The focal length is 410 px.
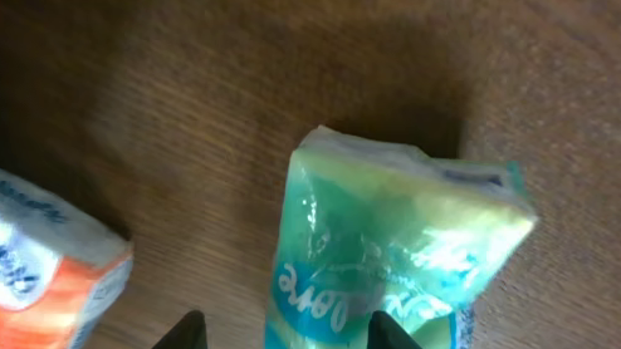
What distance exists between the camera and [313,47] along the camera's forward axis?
0.346 feet

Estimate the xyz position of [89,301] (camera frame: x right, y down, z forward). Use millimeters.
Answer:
(-59, 34, 104)

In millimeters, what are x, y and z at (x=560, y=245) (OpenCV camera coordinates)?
(76, 22, 130)

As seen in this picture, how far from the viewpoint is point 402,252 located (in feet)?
0.28

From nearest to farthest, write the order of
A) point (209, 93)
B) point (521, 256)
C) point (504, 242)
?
point (504, 242)
point (209, 93)
point (521, 256)

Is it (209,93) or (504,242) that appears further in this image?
(209,93)

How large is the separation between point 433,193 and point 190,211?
0.07 m

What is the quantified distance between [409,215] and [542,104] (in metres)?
0.06

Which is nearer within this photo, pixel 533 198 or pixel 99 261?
pixel 99 261

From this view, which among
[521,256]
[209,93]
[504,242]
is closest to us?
[504,242]

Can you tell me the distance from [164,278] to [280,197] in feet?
0.15

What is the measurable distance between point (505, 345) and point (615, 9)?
0.348 ft

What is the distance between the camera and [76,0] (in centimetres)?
9.8

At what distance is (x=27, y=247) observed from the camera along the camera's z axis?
0.09 m

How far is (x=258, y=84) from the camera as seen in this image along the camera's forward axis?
0.11 metres

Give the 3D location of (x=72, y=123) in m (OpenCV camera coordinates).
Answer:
(-0.065, -0.014, 0.108)

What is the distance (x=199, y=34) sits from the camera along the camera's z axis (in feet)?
0.34

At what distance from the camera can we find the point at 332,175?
0.278 ft

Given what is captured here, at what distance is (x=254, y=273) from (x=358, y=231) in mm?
52

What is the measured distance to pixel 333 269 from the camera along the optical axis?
0.292 feet

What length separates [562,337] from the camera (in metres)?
0.14

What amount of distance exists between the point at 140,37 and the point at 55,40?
0.072ft
